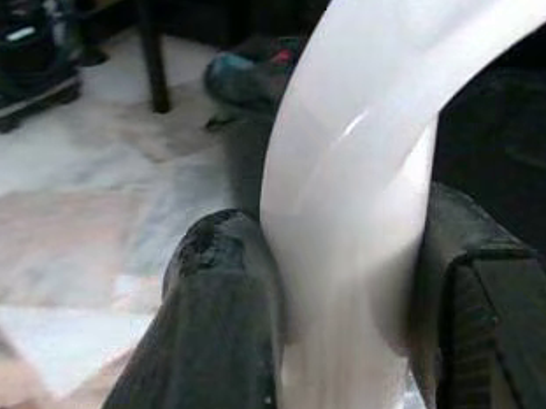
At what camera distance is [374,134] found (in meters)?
0.07

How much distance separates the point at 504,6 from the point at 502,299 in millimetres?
27

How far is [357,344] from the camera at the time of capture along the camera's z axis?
0.09m

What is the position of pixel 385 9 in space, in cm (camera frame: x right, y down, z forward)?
(1.1, -1.8, 6.9)

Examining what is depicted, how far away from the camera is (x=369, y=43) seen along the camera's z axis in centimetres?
7.0

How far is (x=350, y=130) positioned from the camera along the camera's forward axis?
0.07 metres

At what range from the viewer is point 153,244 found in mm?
1143

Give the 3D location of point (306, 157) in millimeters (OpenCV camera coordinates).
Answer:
(4, -5, 77)

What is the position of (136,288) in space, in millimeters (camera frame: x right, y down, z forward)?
(-206, 128, 1065)

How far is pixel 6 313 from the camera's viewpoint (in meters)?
1.04

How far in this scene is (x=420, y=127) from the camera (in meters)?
0.07

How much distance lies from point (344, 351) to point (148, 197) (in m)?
1.17

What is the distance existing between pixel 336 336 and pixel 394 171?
0.03 meters

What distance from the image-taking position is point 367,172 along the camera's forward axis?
0.07 m

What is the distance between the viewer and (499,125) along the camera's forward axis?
0.98 m
